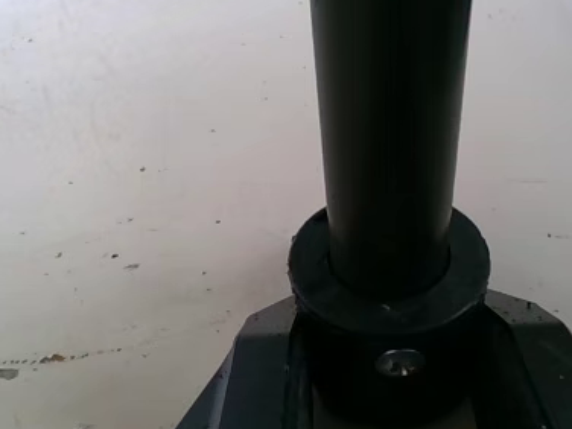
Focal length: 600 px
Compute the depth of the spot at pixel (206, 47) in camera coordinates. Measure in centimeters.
About 18.5 centimeters.
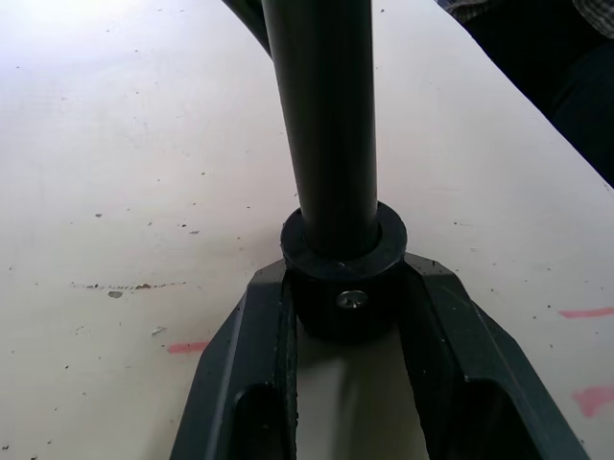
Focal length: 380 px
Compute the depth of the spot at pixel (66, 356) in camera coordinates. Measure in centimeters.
About 9.7 centimeters.
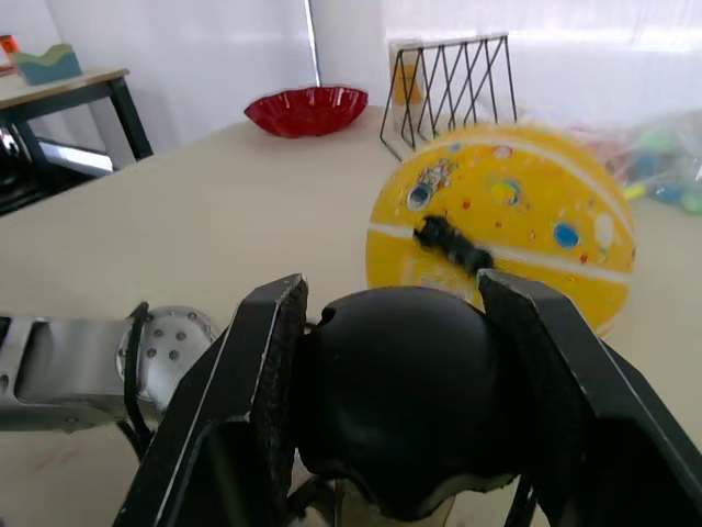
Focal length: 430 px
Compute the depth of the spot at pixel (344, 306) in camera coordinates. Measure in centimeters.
About 8.6 centimeters.
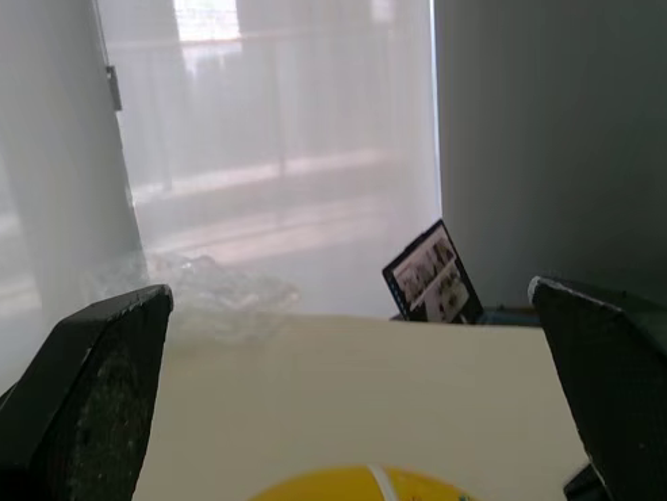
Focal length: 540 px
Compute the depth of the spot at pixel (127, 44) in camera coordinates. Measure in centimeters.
About 89.0 centimeters.
